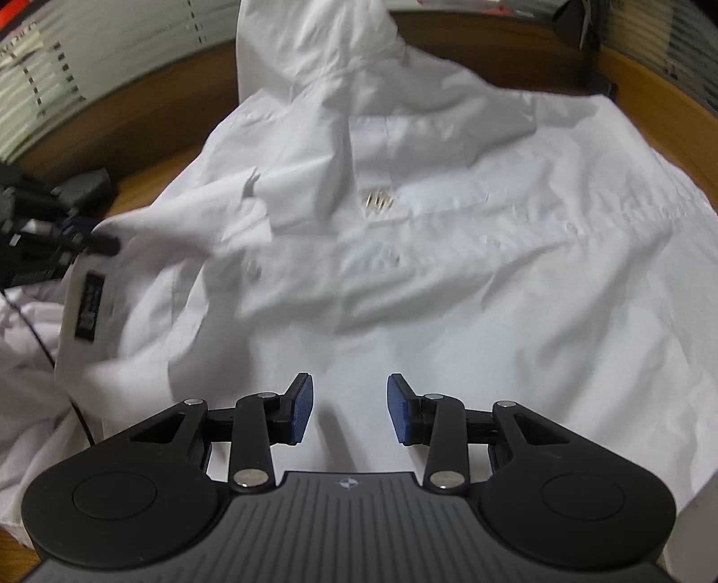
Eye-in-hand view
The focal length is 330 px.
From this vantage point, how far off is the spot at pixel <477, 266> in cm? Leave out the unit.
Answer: 23.5
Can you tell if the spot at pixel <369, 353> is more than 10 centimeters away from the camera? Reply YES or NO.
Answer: YES
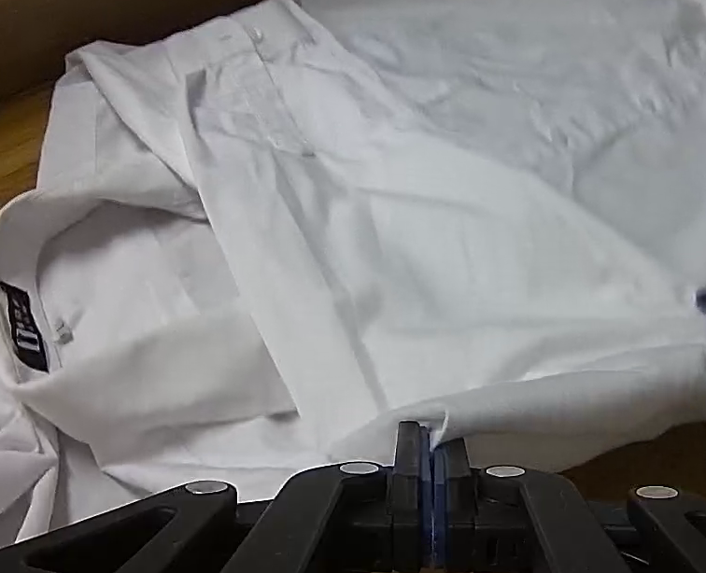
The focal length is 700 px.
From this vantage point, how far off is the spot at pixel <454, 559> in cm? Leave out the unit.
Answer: 9.3
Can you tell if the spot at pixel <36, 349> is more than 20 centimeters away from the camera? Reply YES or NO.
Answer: YES
